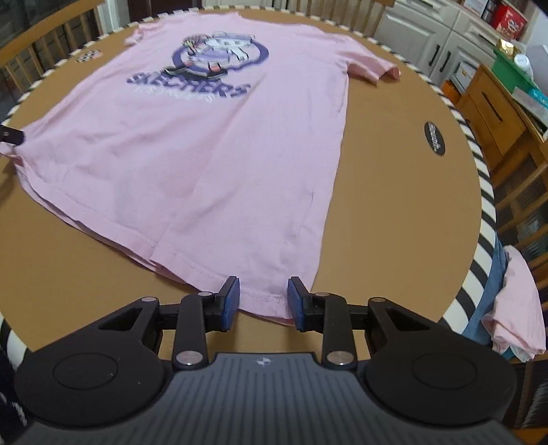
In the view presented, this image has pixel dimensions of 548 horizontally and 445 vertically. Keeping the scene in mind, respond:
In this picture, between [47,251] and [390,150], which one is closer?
[47,251]

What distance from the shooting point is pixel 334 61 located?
338mm

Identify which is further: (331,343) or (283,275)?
(283,275)

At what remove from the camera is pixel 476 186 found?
250mm

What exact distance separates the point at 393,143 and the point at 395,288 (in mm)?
174

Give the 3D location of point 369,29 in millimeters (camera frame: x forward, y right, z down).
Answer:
(866, 477, -922)

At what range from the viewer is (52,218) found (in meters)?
0.182

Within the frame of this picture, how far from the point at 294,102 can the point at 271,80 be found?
0.186 ft

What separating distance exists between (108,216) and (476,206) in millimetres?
384

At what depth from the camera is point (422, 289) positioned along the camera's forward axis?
0.598 ft

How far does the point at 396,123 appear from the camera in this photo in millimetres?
286

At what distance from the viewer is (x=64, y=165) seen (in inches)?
7.98

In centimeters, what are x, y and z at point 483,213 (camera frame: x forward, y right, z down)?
(23.1, 26.2, -1.9)

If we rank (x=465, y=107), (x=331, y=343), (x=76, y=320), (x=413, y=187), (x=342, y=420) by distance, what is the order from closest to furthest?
(x=342, y=420)
(x=331, y=343)
(x=76, y=320)
(x=413, y=187)
(x=465, y=107)

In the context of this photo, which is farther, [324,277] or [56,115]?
[56,115]

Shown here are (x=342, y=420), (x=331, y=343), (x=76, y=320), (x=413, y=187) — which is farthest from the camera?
(x=413, y=187)

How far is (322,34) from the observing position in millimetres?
404

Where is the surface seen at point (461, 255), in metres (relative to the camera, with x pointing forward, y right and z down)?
(0.201, 0.192, 0.026)

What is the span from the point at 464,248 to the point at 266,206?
0.665 feet

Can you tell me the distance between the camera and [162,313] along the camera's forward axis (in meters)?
0.087

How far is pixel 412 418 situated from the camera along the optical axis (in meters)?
0.034

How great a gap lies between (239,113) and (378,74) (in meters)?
0.267

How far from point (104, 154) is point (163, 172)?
0.249 ft
